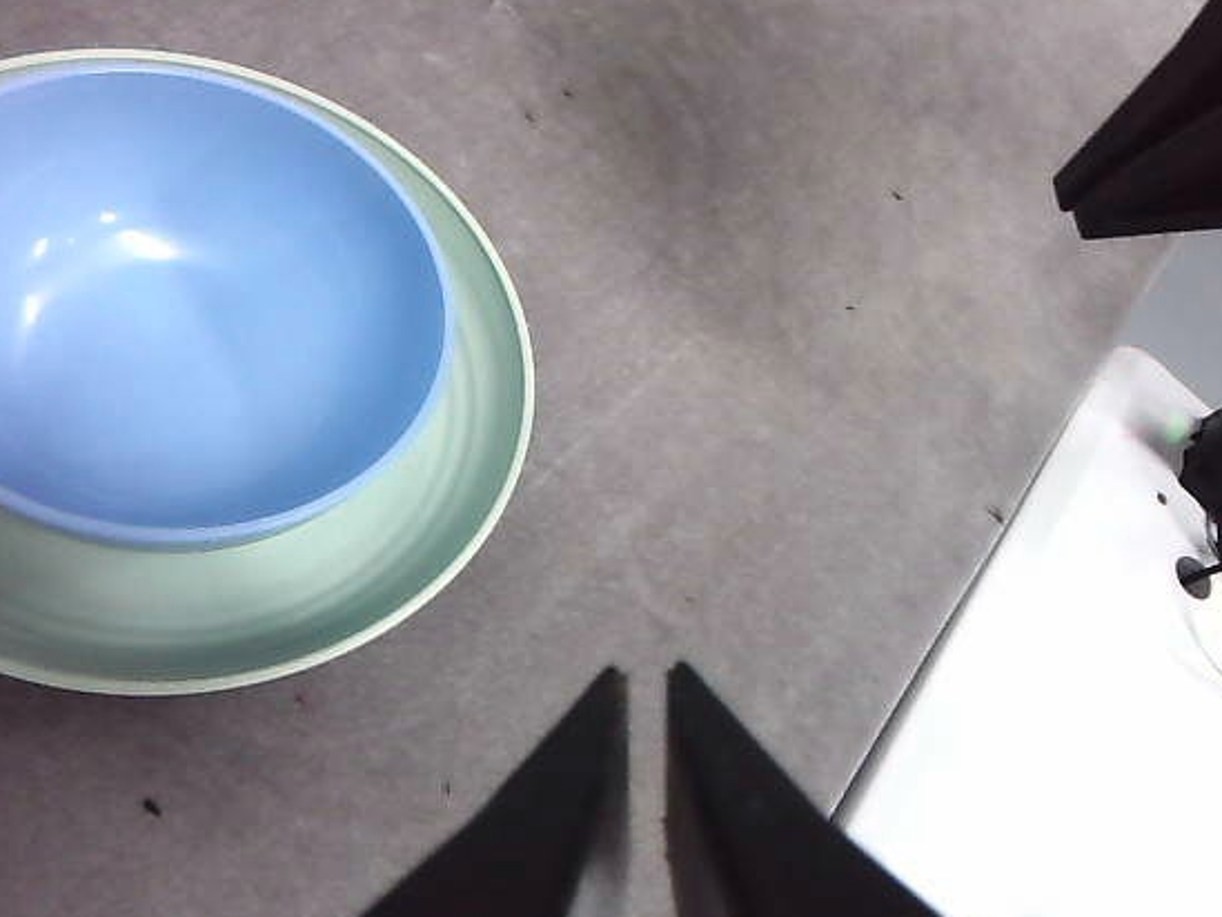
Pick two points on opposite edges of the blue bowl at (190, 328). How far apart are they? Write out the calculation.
True size ≈ 12.4 cm
Edges: (185, 67), (185, 546)
Size in pixels = 546 − 67 = 479 px
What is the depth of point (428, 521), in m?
0.289
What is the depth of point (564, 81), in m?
0.417
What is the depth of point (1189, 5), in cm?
70.5
